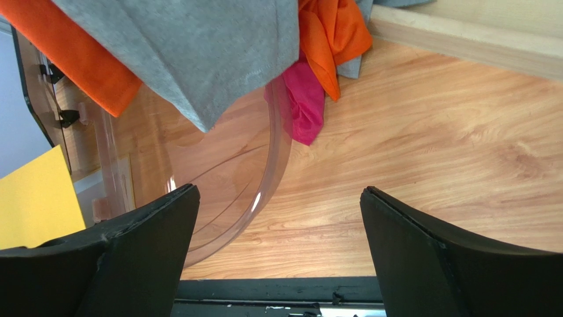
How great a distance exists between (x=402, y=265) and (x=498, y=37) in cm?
29.7

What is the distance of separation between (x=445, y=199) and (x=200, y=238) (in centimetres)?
37.8

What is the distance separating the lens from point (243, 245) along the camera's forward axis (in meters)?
0.451

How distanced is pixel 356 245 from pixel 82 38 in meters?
0.354

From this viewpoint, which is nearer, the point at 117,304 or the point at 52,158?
the point at 117,304

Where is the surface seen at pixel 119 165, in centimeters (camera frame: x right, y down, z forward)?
(-27.8, 1.4, 49.5)

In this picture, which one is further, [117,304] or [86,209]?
[86,209]

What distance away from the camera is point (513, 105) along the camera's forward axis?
307 mm

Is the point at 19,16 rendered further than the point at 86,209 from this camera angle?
No

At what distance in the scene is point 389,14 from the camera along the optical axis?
327 mm

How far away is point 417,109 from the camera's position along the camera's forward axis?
0.351 m

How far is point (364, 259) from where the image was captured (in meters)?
0.365

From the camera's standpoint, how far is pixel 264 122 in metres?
0.452

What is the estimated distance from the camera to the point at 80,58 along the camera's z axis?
0.173 m

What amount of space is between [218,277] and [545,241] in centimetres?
42.9

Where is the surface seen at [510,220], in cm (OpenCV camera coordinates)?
(24.9, 6.7, 29.9)

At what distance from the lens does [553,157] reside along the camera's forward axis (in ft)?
0.946
